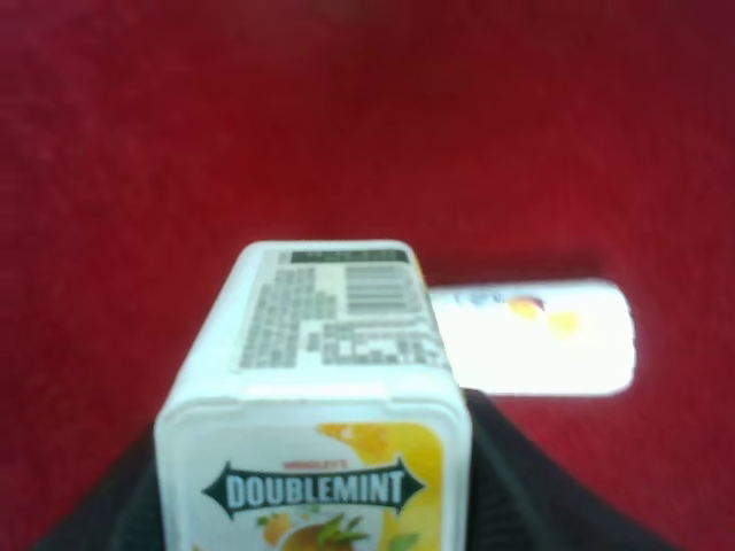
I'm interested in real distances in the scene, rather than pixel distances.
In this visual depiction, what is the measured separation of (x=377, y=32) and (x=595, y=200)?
14.8cm

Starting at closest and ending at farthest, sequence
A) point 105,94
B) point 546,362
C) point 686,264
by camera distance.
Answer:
point 546,362 < point 686,264 < point 105,94

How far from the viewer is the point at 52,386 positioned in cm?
37.8

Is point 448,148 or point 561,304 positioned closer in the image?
point 561,304

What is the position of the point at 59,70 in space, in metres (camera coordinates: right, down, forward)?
(-0.178, -0.124, 0.401)

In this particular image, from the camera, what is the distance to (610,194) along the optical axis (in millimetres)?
360

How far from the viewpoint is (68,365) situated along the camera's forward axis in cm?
37.8

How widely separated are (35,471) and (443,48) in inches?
12.23

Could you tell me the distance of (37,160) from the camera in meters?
0.40

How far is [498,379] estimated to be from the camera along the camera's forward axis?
1.054 ft

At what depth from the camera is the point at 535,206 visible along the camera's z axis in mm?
364

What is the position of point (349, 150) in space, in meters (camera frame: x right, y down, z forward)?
(-0.013, -0.075, 0.378)

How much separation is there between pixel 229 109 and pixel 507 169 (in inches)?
6.08

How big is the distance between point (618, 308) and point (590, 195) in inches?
2.86

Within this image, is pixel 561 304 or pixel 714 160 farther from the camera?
pixel 714 160

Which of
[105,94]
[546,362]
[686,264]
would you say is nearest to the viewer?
[546,362]

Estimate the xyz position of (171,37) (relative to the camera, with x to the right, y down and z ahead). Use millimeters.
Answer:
(-113, -141, 397)

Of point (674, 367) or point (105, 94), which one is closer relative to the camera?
point (674, 367)

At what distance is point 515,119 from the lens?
37.1 cm

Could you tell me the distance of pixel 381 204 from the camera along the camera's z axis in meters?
0.37

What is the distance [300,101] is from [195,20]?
0.08m

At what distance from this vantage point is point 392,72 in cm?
38.1

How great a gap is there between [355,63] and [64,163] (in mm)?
170
